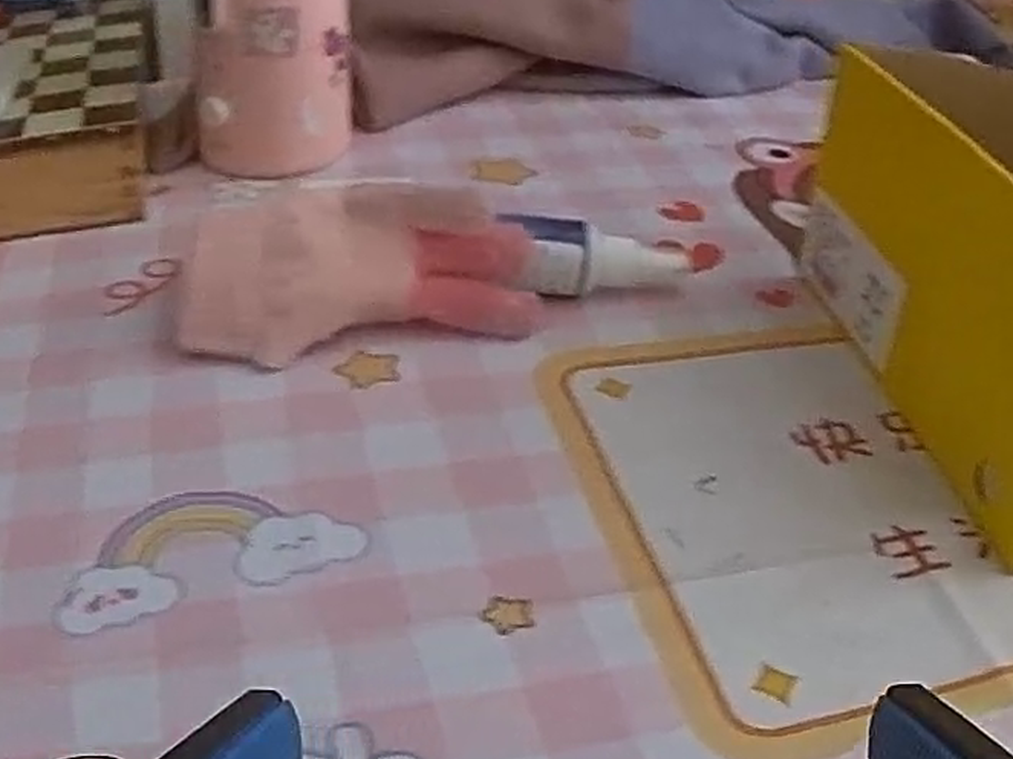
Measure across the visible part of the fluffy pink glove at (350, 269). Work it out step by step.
Real span: about 14.5 cm
Endpoints: (172, 292), (532, 247)
Span in the image = sqrt((532 - 172)^2 + (292 - 247)^2) = 363 px
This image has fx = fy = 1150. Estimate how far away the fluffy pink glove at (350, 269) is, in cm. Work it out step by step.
Depth = focal length * real span / span in the image = 1150 * 14.5 / 363 = 45.9 cm
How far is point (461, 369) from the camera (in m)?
0.446
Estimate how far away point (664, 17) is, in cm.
69.2
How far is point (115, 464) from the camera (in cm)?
38.2
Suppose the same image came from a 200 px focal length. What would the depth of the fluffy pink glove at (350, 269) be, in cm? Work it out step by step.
Depth = focal length * real span / span in the image = 200 * 14.5 / 363 = 8.0 cm
